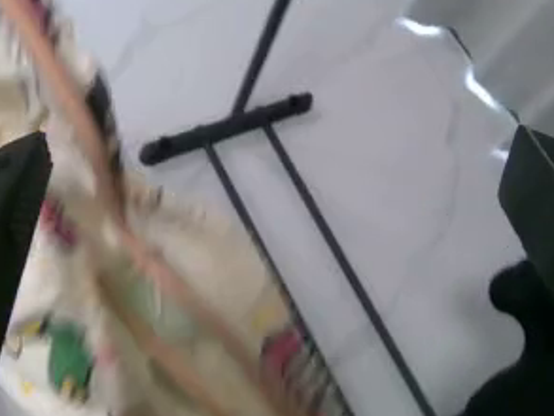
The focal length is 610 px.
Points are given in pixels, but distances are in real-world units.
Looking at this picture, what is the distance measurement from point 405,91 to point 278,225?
491mm

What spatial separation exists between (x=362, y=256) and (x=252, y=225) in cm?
23.8

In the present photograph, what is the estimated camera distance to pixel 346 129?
1397 millimetres

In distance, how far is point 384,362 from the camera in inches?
47.55

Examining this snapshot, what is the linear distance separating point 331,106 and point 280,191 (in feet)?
0.854

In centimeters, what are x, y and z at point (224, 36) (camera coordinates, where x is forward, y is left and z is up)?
(139.9, 12.6, 40.0)

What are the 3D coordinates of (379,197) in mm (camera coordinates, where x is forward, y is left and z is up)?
(1350, -216, 25)

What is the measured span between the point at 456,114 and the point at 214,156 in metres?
0.613

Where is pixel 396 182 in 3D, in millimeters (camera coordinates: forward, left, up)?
(1377, -258, 59)

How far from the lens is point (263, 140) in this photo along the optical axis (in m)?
1.327

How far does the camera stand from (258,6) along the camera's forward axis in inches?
57.32

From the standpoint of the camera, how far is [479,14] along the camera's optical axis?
1.477 meters

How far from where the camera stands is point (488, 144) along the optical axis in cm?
148.2

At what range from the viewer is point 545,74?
1.383 metres

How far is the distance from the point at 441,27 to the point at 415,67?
0.147 m

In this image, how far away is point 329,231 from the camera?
1282 mm

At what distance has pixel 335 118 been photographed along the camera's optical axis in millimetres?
1401

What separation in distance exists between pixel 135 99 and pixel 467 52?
0.852 meters
